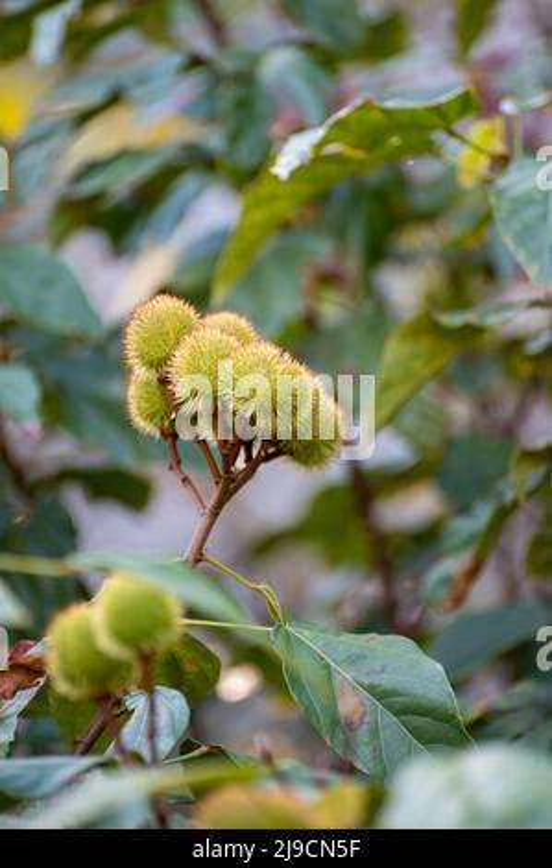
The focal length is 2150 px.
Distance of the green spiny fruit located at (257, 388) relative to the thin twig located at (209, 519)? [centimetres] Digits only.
6.2
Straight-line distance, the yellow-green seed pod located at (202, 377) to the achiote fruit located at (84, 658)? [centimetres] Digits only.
15.0
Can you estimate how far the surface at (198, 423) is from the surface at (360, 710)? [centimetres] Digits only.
13.7
